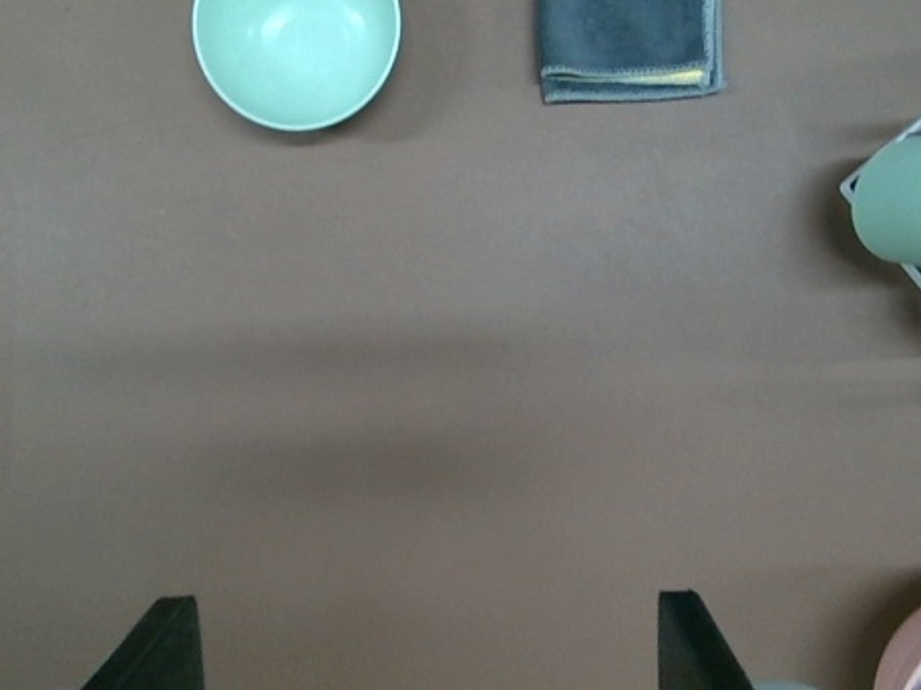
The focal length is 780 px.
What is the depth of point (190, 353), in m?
0.57
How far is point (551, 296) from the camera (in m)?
0.55
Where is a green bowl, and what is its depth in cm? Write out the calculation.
Location: (298, 17)
Edge pixels: (192, 23), (401, 23)
Span in the image = 401 - 192 = 209 px
True span ≈ 13.8 cm
Depth = focal length · true span / span in the image = 780 · 13.8 / 209 = 51.5 cm
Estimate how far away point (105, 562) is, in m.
0.59
